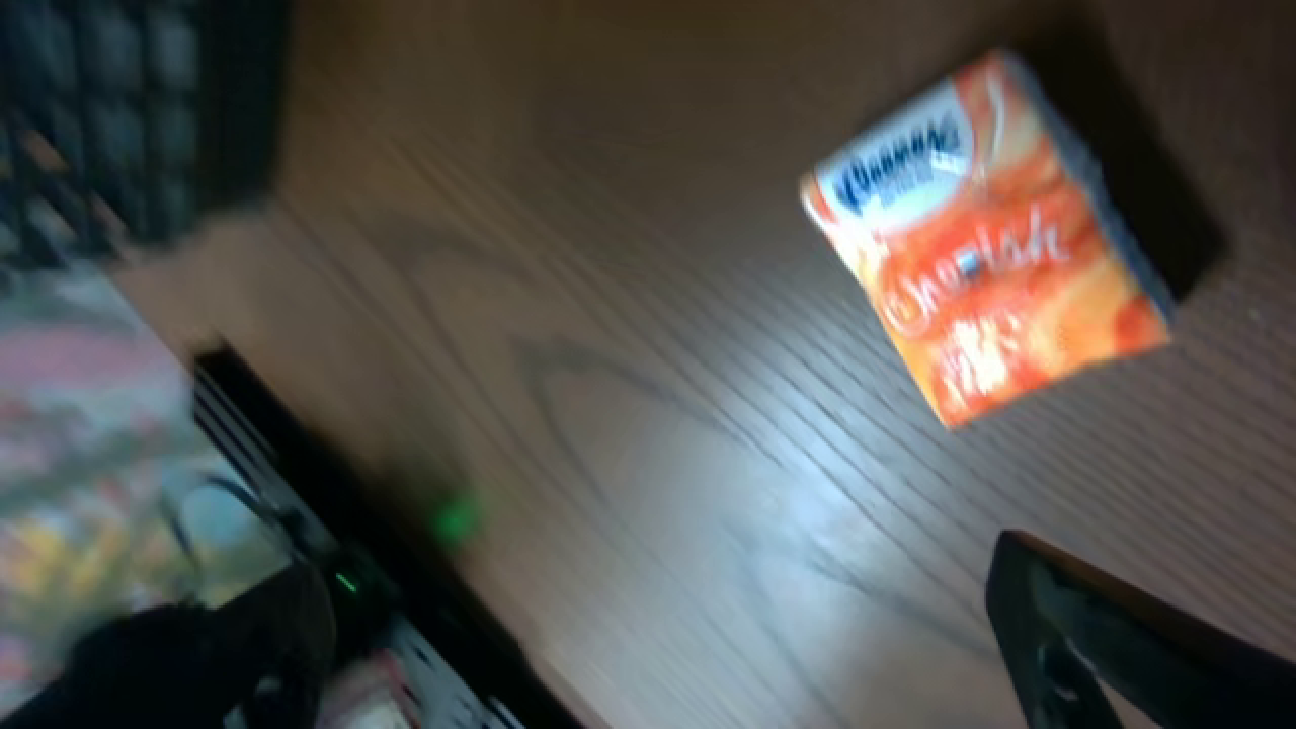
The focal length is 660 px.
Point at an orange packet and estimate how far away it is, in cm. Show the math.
Pixel: (960, 209)
Edge pixels: (902, 109), (1070, 374)
Apparent size = √((1070 − 902)² + (374 − 109)²) = 314 px
Actual size ≈ 7.0 cm
Distance from the camera = focal length × actual size ÷ apparent size = 660 × 7.0 ÷ 314 = 14.7 cm
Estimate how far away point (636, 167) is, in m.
0.225
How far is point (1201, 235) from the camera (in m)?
0.147
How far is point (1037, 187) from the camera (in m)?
0.138
